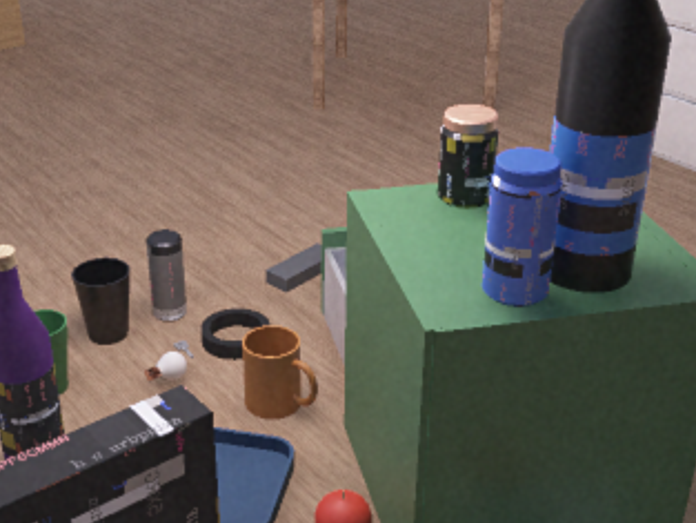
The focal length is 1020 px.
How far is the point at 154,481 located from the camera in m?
0.851

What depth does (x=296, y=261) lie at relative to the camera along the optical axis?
1.651 m

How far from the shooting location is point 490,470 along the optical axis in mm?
1002

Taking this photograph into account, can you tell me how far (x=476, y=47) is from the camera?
8.932ft

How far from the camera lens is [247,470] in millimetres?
1236

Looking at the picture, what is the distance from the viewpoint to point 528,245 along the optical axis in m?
0.908

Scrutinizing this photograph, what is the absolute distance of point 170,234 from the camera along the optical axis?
1491mm

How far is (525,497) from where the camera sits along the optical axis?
3.380 feet

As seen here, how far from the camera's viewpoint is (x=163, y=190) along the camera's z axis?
6.362 ft
